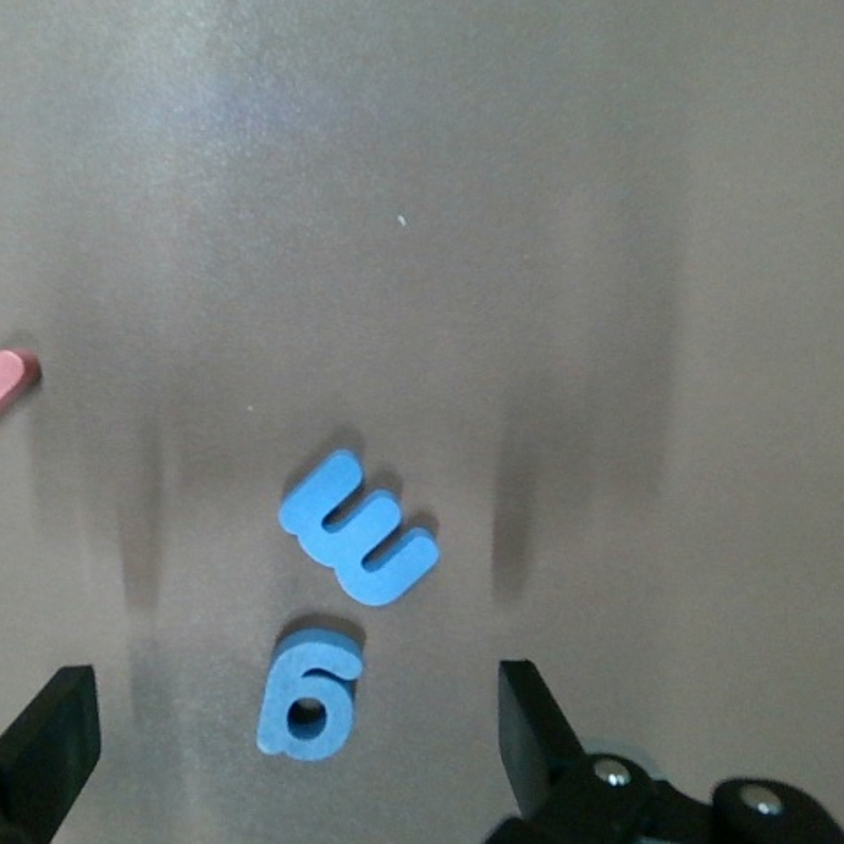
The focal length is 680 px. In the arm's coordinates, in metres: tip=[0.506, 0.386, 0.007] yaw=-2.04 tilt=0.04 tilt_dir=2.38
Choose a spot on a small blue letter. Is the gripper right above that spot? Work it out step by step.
Small blue letter: at (315, 667)
Spot straight below the gripper: (301, 662)
Error right in the picture ≈ 0.003 m
Error up in the picture ≈ -0.003 m
Picture right, in the arm's axes = (cos(yaw), sin(yaw)) = (cos(-2.04), sin(-2.04)) = (-0.452, -0.892)
Picture up, in the arm's axes = (-sin(yaw), cos(yaw)) = (0.892, -0.452)
Move = error right × picture right + error up × picture up = 0.003 × (-0.452, -0.892) + (-0.003) × (0.892, -0.452) = (-0.004, -0.001) m
New position = tip + move = (0.506, 0.386) + (-0.004, -0.001) = (0.502, 0.385) m
Length of the move = √((-0.004)² + (-0.001)²) = 0.004 m
Lined up (within 0.02 m)? 0.004 < 0.02, so yes
